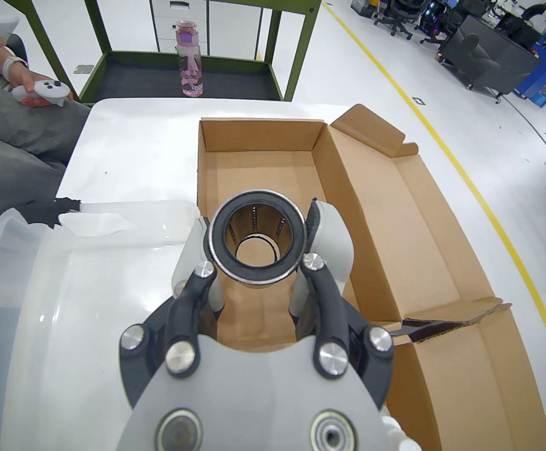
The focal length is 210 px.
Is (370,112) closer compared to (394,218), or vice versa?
(394,218)

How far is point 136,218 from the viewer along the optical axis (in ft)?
0.728

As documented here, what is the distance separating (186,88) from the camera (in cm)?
71.1

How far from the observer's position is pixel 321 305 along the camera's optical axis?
73 mm

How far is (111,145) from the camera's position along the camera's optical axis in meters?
0.357

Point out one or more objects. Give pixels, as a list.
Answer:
- clear plastic bin (106, 232)
- ring-faced metal bearing (256, 269)

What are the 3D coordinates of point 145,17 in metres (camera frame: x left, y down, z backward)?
(1.225, -2.012, -1.893)

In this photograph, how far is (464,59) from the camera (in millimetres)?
2328

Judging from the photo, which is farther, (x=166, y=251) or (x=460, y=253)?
(x=460, y=253)

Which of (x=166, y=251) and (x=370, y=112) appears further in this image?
(x=370, y=112)

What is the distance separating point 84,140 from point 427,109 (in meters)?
2.551

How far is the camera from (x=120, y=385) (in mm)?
210

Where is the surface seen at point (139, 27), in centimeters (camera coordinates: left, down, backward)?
(120.1, -178.5, -177.8)

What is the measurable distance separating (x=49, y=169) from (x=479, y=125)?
10.625 ft

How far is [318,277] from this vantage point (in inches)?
3.26

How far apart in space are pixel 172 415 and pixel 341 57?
2781 millimetres

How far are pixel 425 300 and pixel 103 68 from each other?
1.145m

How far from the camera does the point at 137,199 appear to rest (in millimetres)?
319
